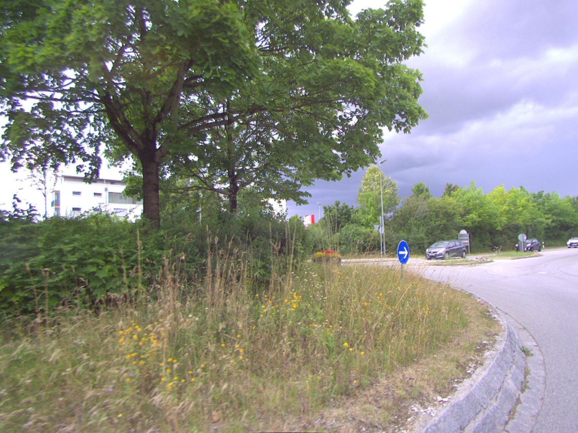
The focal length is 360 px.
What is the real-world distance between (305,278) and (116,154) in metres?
7.19

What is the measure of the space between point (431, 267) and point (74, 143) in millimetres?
14247

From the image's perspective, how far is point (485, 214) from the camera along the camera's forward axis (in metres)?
39.7

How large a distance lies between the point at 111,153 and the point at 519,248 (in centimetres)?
2976

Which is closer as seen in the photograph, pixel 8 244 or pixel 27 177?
pixel 8 244

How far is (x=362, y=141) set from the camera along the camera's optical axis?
541 cm

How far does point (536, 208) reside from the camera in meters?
50.3

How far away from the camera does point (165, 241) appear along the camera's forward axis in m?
5.29

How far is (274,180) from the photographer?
13.9m

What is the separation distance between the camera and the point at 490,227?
45969mm

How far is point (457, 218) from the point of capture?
3748 centimetres

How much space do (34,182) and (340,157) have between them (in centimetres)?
1248

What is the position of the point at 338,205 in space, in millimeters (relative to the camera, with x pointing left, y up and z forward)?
(-4976, 1056, 35509)

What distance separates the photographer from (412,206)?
1444 inches

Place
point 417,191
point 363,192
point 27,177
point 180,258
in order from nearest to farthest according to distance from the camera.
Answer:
point 180,258
point 27,177
point 363,192
point 417,191

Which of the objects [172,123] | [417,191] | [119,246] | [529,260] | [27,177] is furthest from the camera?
[417,191]

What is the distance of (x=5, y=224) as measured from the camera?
439 cm

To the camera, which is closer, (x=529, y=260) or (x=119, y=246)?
(x=119, y=246)

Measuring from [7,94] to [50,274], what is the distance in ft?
7.08

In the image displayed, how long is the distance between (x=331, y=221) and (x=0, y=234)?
103 ft

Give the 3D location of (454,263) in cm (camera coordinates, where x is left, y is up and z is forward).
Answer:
(-861, -233, 1842)

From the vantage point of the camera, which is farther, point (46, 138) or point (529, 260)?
point (529, 260)

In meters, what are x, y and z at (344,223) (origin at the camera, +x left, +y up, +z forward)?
(-4.99, -0.62, 31.71)
